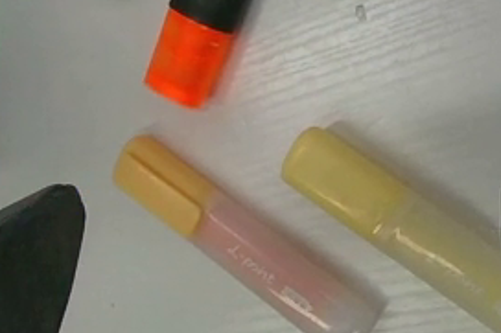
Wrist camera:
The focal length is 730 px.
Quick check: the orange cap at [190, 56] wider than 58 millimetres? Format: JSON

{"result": false}

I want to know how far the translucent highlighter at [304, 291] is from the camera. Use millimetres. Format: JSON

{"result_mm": 260}

